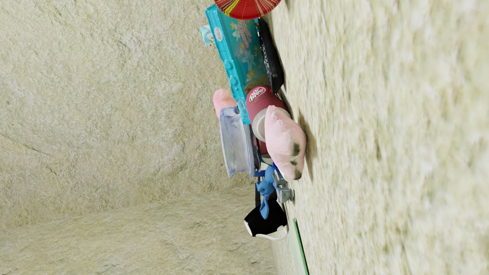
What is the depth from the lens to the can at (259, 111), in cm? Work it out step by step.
Edges: (259, 85), (289, 117)
Actual span across the line of sight ~ 7.4 cm
Span in the image = sqrt((289 - 259)**2 + (117 - 85)**2) = 44 px
Focal length ~ 350 px
Distance from the camera = focal length * actual span / span in the image = 350 * 7.4 / 44 = 58.9 cm
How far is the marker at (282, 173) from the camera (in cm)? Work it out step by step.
Edges: (272, 163), (292, 181)
Actual span across the line of sight ~ 5.1 cm
Span in the image = sqrt((292 - 272)**2 + (181 - 163)**2) = 27 px
Distance from the camera = focal length * actual span / span in the image = 350 * 5.1 / 27 = 66.1 cm
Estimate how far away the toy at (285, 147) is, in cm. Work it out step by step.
Edges: (285, 113), (285, 178)
Actual span across the line of sight ~ 8.6 cm
Span in the image = 178 - 113 = 65 px
Distance from the camera = focal length * actual span / span in the image = 350 * 8.6 / 65 = 46.3 cm
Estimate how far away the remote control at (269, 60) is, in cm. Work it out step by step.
Edges: (259, 18), (279, 89)
Actual span across the line of sight ~ 12.5 cm
Span in the image = sqrt((279 - 259)**2 + (89 - 18)**2) = 74 px
Distance from the camera = focal length * actual span / span in the image = 350 * 12.5 / 74 = 59.1 cm
